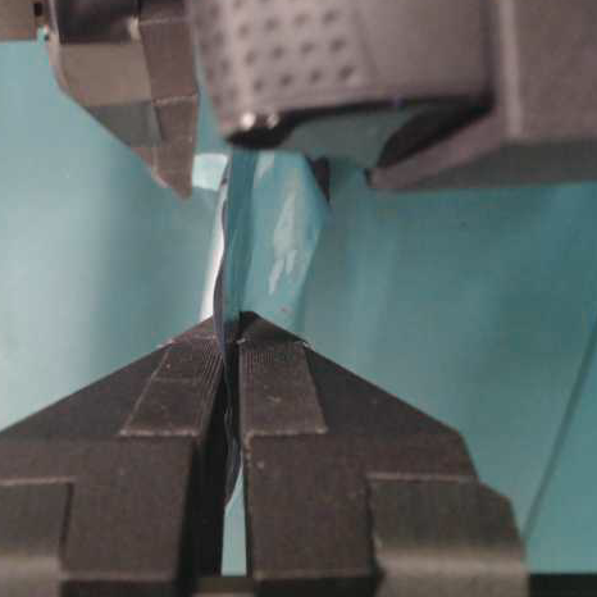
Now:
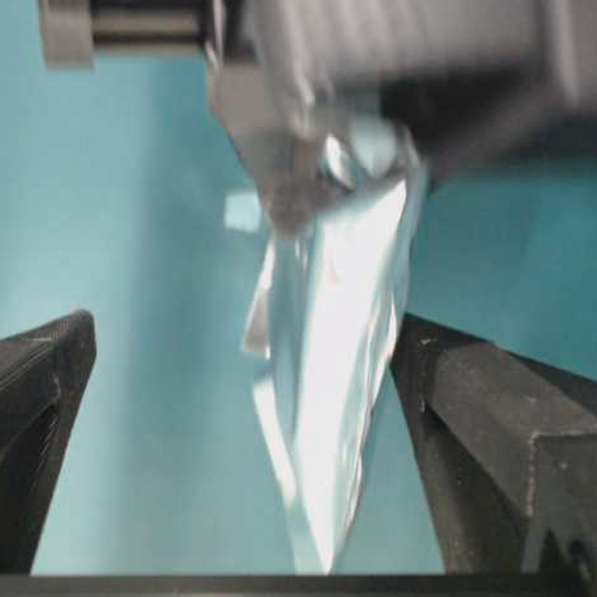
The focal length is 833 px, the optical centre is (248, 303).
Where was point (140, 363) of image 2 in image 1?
[110, 325]
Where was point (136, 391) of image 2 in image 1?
[106, 353]
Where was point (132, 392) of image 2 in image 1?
[102, 354]
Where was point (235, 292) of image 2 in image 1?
[205, 257]
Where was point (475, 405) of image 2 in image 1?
on the gripper
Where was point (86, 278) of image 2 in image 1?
[55, 240]
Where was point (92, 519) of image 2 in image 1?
hidden
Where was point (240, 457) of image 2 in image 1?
hidden
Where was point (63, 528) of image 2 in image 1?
hidden
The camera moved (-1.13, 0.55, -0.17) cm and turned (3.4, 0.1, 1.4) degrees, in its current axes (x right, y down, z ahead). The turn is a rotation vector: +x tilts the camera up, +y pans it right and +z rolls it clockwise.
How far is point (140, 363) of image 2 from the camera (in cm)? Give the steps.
Same point in image 1: (110, 325)
Lens distortion: small
Corrected for the turn = (110, 325) rotated by (-3.4, -0.1, -1.4) degrees = (109, 378)
Shift in x = 109 - 140 = -31 px
Pixels from centre = 109 - 248 = -139 px
Depth = (focal length * move right - pixels from centre * move ahead) / shift = (833 * (-1.13) - (-139) * (-0.17)) / (-31) = (-941.29 - 23.63) / (-31) = -964.92 / (-31) = 31.1 cm
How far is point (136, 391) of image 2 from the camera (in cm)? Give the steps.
Same point in image 1: (106, 353)
Lens distortion: small
Corrected for the turn = (106, 353) rotated by (-3.4, -0.1, -1.4) degrees = (106, 406)
Shift in x = 106 - 136 = -30 px
Pixels from centre = 106 - 248 = -142 px
Depth = (focal length * move right - pixels from centre * move ahead) / shift = (833 * (-1.13) - (-142) * (-0.17)) / (-30) = (-941.29 - 24.14) / (-30) = -965.43 / (-30) = 32.2 cm
